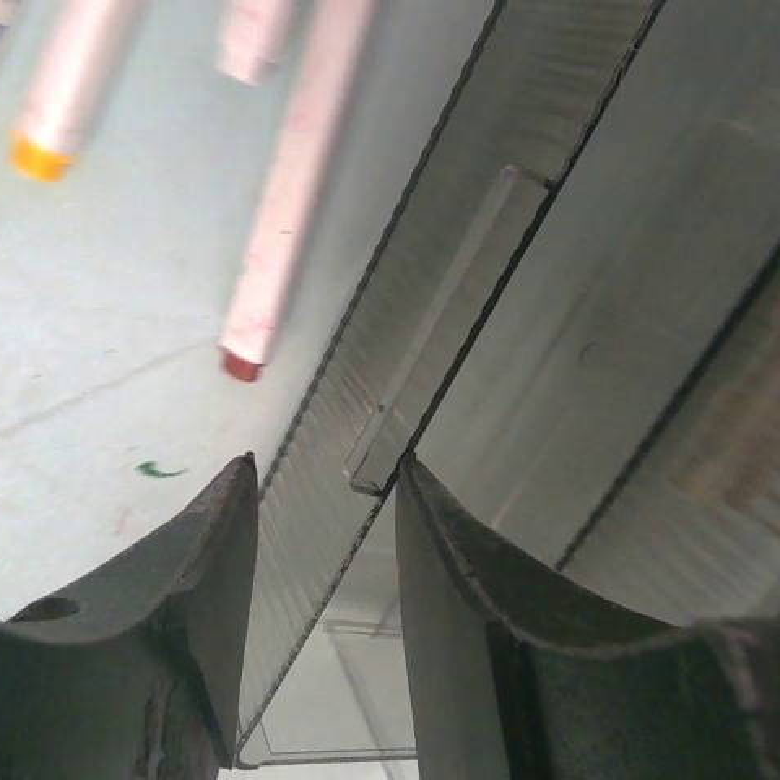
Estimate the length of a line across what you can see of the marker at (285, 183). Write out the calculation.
True size ≈ 1.2 cm
Edges: (268, 178), (318, 193)
Size in the image = √((318 - 268)² + (193 - 178)²) = 52 px
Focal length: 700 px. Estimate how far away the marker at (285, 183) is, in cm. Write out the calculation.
Distance from the camera = focal length × true size / size in the image = 700 × 1.2 / 52 = 16.2 cm
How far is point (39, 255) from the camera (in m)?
0.15
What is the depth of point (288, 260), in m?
0.17
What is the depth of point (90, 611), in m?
0.07
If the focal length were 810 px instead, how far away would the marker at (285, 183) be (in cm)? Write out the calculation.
Distance from the camera = focal length × true size / size in the image = 810 × 1.2 / 52 = 18.7 cm
